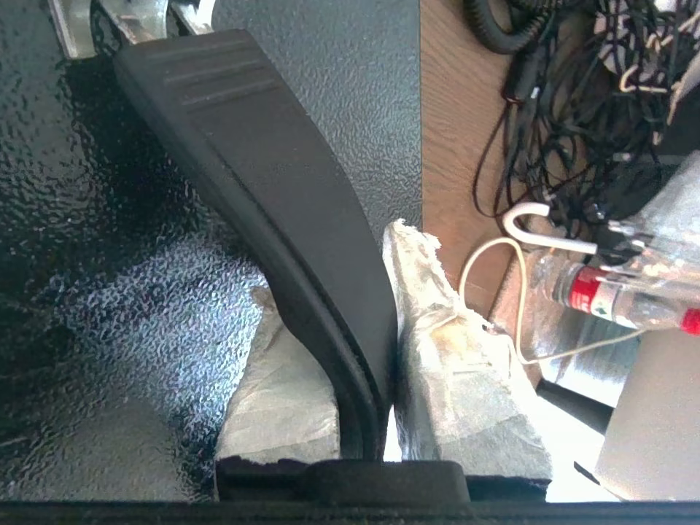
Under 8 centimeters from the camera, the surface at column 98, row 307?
No.
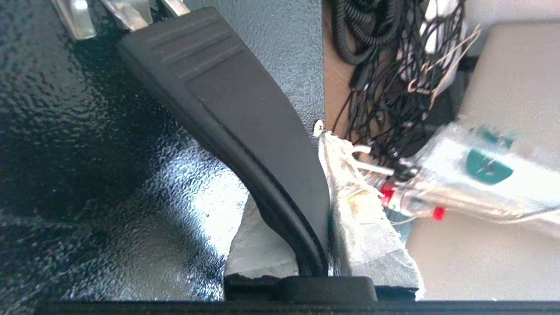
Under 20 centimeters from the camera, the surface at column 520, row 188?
No.
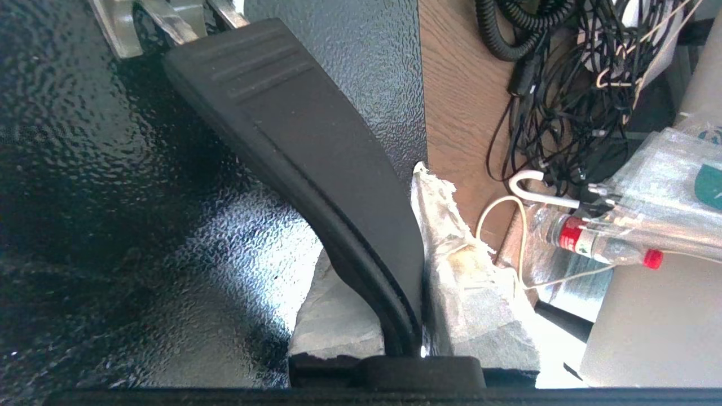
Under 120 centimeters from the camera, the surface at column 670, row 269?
Yes.
